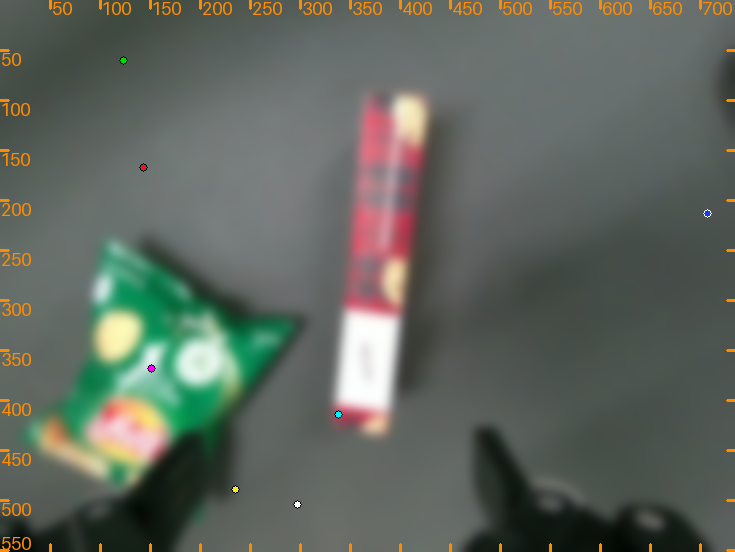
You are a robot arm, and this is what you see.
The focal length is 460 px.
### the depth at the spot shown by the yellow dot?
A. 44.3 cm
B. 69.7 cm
A

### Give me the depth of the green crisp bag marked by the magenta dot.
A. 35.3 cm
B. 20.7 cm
A

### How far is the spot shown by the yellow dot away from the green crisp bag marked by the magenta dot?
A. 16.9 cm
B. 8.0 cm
A

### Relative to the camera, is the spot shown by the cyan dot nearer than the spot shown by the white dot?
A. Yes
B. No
A

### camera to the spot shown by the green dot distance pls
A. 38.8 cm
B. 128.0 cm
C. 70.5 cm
A

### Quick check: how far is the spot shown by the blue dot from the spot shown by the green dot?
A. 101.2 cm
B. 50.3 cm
B

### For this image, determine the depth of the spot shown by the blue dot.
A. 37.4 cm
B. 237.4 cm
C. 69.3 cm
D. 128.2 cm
A

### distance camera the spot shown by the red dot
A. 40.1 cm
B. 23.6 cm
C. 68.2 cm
A

